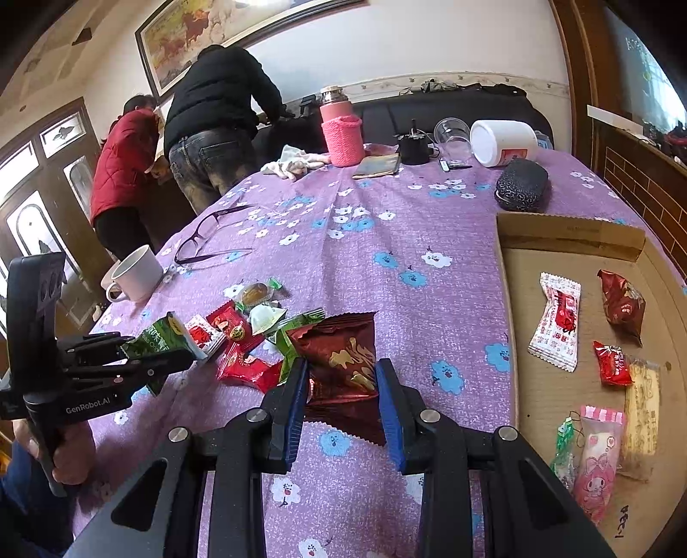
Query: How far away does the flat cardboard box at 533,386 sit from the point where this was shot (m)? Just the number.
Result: 0.124
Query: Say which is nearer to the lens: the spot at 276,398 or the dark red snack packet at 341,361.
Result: spot at 276,398
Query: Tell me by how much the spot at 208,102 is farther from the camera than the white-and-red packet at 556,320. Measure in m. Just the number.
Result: 0.563
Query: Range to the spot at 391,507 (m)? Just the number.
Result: 0.104
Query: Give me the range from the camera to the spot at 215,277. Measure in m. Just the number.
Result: 0.325
